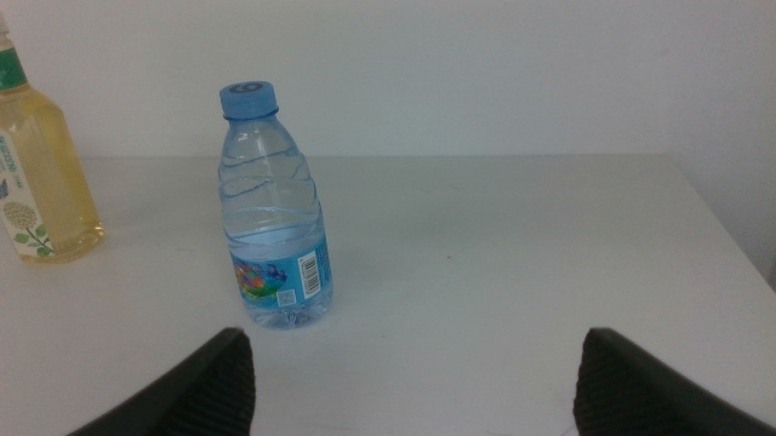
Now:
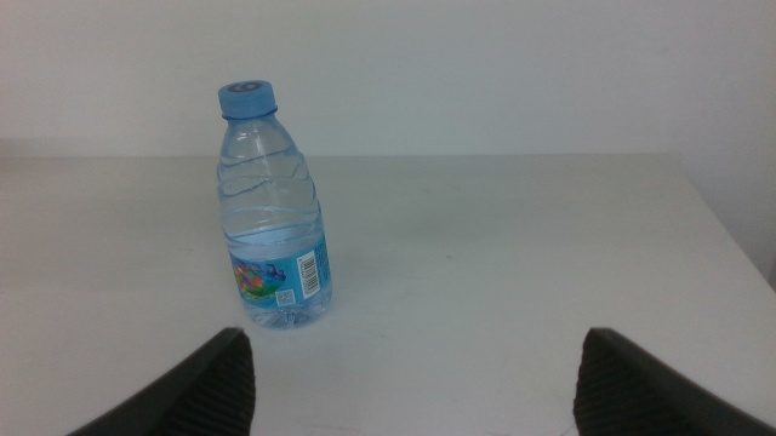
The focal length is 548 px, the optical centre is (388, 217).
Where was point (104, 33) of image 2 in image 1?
[106, 34]
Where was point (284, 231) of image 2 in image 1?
[285, 232]
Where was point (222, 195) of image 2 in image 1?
[223, 196]
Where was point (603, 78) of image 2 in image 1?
[603, 78]
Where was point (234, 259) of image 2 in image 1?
[235, 259]
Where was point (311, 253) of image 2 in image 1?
[312, 253]
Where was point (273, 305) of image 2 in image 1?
[274, 306]
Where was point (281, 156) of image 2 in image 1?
[282, 157]
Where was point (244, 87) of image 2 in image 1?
[245, 88]
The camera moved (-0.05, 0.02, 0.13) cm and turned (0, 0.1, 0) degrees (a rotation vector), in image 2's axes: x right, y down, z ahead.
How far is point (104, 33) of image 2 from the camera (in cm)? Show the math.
Match in image 1: (106, 34)
Lens distortion: small
Without the rotation = (106, 34) rotated by (0, -0.1, 0) degrees = (105, 34)
Parallax in x = 105 - 104 = 1 px, too small to triangulate
Depth ≈ 62.4 cm
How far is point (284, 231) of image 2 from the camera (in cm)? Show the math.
Match in image 1: (285, 232)
Lens distortion: small
Without the rotation = (285, 232) rotated by (0, -0.1, 0) degrees = (284, 232)
Parallax in y = 232 - 231 = 1 px, too small to triangulate
Depth ≈ 34.8 cm
